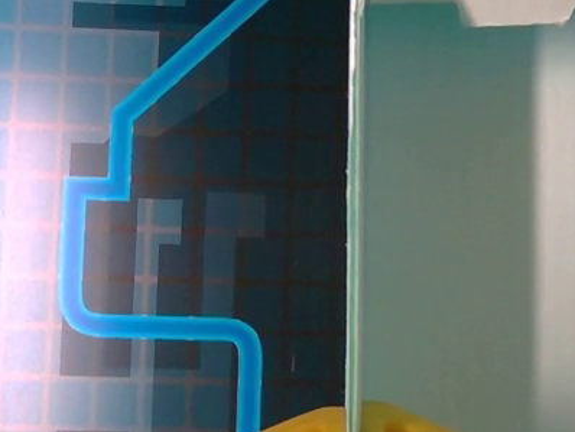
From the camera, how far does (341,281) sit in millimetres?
425

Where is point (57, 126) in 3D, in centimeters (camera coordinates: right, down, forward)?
(-17.3, -6.8, 44.7)

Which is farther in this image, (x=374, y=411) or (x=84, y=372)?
(x=84, y=372)

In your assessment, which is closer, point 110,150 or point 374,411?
point 374,411

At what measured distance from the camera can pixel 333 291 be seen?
0.425 meters

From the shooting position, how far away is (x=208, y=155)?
43.8cm

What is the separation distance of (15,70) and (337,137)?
250 millimetres

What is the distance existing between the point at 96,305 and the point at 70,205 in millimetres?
78

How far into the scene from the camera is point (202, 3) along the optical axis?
446mm

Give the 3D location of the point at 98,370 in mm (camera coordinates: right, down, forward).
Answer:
(-140, 116, 434)

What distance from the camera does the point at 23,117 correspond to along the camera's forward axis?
448 mm

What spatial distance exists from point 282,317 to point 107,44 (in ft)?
0.813

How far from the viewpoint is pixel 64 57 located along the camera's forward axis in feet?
1.474

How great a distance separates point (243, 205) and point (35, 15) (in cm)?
21.6

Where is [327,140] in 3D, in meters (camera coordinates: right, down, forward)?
(0.031, -0.057, 0.433)

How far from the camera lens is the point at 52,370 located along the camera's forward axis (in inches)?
17.16

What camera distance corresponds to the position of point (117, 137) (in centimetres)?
44.4

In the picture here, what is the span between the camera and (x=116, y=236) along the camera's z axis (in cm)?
43.9

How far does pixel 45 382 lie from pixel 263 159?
233mm

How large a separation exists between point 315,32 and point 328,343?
0.239 m

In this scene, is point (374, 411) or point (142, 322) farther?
point (142, 322)
